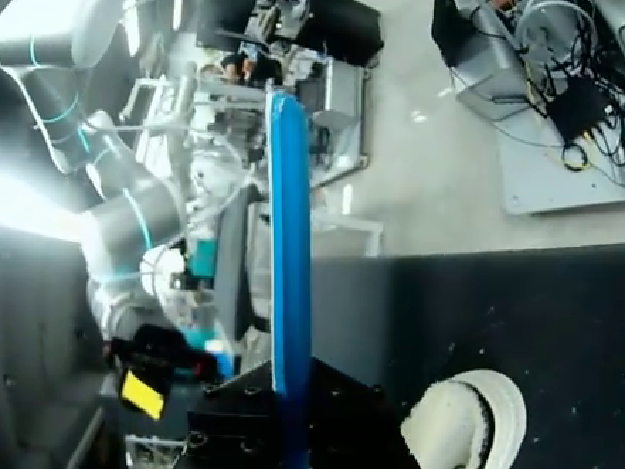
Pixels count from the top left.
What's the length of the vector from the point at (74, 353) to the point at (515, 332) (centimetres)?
Roughly 540.7 cm
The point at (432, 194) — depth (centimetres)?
Roughly 124.1 cm
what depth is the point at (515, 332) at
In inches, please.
Roughly 6.4 in
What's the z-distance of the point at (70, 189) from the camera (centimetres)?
Roughly 299.3 cm
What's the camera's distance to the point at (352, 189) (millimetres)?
Roughly 1930 mm
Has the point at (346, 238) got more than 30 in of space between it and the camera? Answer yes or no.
Yes
